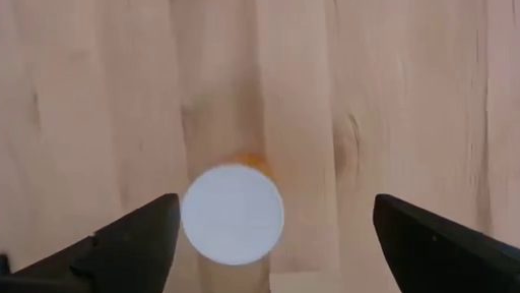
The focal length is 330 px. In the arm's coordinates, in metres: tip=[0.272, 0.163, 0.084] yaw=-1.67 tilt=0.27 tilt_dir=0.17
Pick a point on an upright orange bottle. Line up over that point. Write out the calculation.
Upright orange bottle: pixel (231, 214)
Spot straight below the gripper: (280, 183)
Gap right in the image ≈ -0.021 m
Gap up in the image ≈ -0.013 m
Image right, in the arm's axes = (cos(yaw), sin(yaw)) = (cos(-1.67), sin(-1.67)) = (-0.099, -0.995)
Image up, in the arm's axes = (-sin(yaw), cos(yaw)) = (0.995, -0.099)
Move = gap right * image right + gap up * image up = -0.021 * (-0.099, -0.995) + (-0.013) * (0.995, -0.099) = (-0.011, 0.022) m
New position = tip + move = (0.272, 0.163) + (-0.011, 0.022) = (0.261, 0.185) m
Distance to move = sqrt((-0.011)^2 + 0.022^2) = 0.025 m
Lined up to begin with (within 0.02 m)? 0.025 >= 0.02, so no
